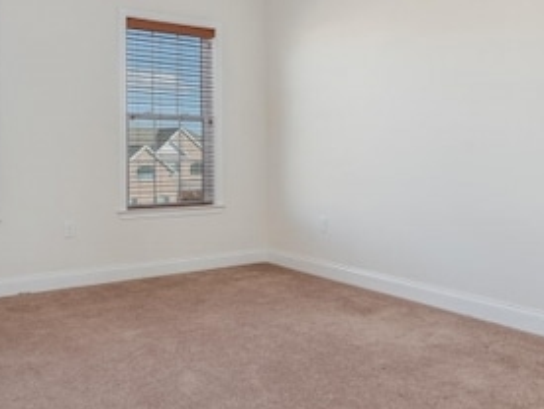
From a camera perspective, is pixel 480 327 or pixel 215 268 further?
pixel 215 268

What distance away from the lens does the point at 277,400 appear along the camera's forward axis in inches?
101

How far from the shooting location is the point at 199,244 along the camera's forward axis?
5.24m

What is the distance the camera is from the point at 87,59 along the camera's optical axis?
15.0 ft

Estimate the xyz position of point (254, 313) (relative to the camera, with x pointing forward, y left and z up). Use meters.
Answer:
(3.88, 0.10, -0.69)

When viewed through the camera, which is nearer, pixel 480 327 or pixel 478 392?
pixel 478 392

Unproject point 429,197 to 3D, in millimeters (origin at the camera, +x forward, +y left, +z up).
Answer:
(3915, -1065, 56)

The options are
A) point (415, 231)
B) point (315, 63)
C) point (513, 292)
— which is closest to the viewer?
point (513, 292)

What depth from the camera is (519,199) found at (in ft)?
11.0

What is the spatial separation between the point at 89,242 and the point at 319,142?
2.00 meters

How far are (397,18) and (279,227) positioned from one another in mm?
2215

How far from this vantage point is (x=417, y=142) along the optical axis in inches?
156

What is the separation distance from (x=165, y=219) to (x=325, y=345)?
2247 mm

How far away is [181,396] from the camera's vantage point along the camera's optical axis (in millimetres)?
2628

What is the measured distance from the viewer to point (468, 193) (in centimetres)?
365

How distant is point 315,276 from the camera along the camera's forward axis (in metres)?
4.96

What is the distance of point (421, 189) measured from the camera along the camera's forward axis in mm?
3969

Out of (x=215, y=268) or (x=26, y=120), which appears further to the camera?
(x=215, y=268)

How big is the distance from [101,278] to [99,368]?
1.87 m

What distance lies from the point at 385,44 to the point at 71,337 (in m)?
2.83

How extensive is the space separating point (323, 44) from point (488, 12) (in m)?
1.63

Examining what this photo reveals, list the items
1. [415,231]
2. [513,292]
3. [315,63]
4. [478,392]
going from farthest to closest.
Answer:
[315,63] → [415,231] → [513,292] → [478,392]

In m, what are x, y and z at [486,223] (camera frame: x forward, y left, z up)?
(3.55, -1.32, -0.11)
